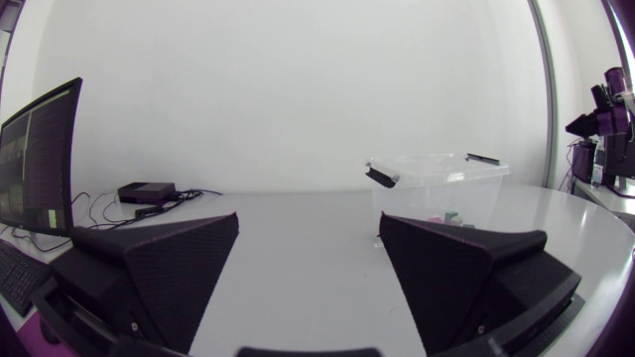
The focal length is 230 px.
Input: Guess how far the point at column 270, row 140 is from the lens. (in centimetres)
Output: 77.7 centimetres
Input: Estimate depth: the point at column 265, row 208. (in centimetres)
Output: 66.2 centimetres
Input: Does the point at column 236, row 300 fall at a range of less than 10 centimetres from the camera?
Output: no
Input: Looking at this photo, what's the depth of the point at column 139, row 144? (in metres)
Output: 0.768 metres
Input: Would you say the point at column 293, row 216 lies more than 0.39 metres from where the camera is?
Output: yes
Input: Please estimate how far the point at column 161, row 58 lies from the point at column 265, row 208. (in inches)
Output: 29.2 inches
